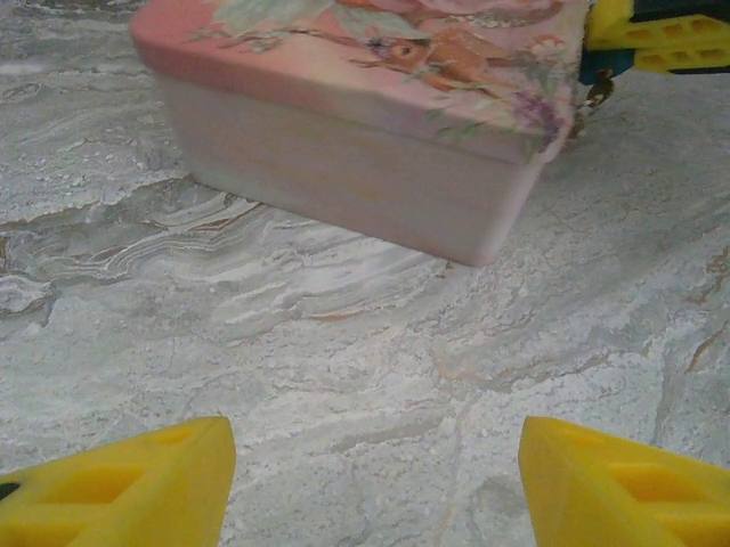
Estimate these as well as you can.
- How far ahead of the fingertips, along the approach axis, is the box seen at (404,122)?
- I'd say 10.1cm.
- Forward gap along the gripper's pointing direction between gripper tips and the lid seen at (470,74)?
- About 11.2cm.
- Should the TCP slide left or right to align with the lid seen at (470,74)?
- Right, no doubt.
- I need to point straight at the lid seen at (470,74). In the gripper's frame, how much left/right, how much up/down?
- It's 3.4cm to the right and 6.7cm up.
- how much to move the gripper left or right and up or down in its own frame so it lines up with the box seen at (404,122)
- It's 1.0cm to the right and 5.1cm up.
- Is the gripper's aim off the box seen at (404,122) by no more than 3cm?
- no
